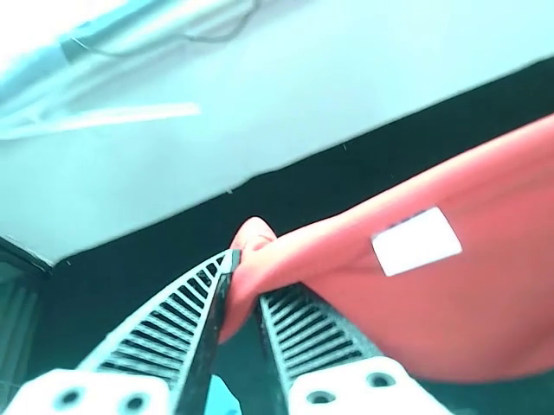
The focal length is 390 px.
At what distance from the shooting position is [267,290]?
0.383ft

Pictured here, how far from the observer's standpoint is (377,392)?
2.93 inches

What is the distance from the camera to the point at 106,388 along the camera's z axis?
0.07 m

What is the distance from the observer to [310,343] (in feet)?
0.30

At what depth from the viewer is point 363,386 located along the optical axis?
0.248ft

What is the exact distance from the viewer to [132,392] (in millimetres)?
73

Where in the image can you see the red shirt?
(415,295)

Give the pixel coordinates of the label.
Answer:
(415, 241)
